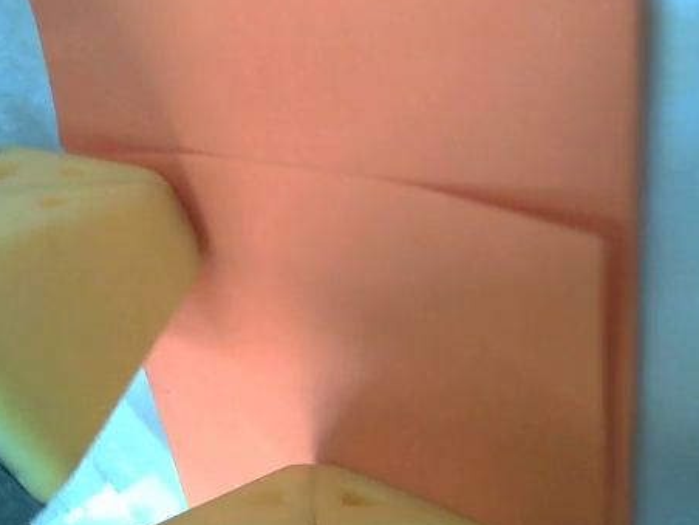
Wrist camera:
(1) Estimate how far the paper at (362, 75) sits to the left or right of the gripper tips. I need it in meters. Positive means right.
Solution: 0.004
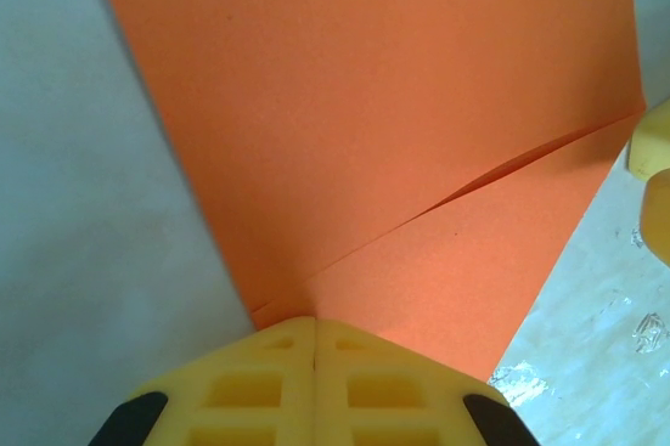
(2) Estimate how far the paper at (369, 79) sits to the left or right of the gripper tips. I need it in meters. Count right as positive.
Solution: 0.009
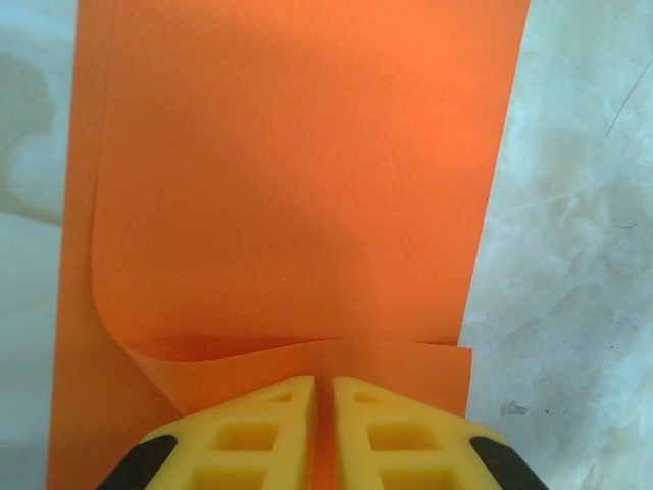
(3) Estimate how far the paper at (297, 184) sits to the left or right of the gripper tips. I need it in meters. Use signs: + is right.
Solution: -0.006
